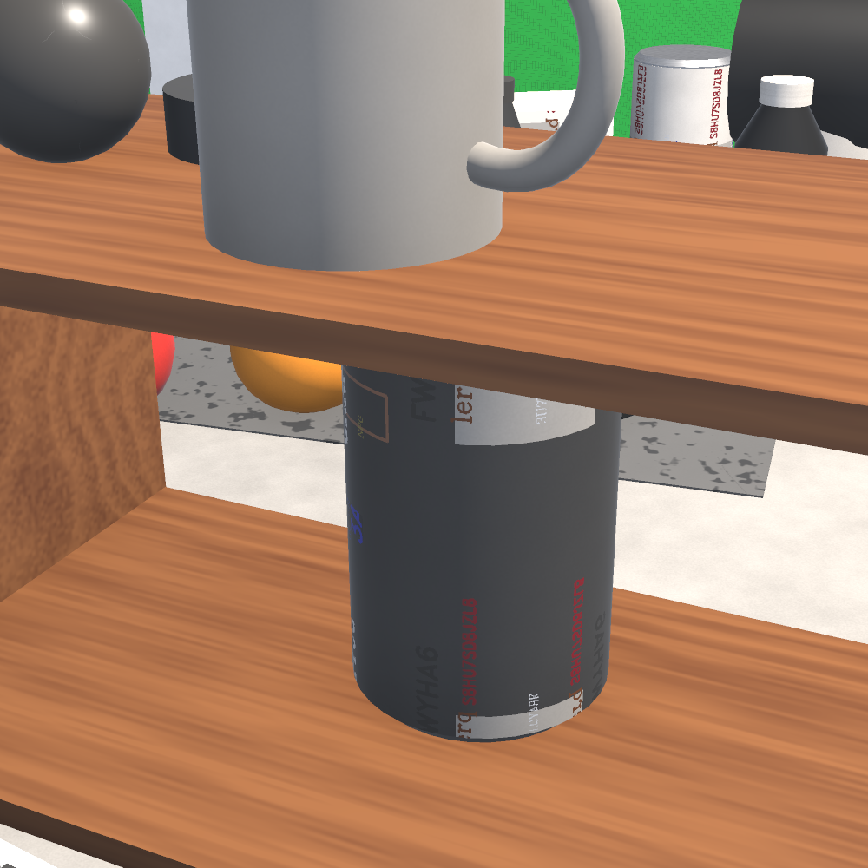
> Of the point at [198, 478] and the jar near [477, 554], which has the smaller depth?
the jar near [477, 554]
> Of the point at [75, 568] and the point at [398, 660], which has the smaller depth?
the point at [398, 660]
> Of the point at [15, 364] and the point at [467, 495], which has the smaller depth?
the point at [467, 495]
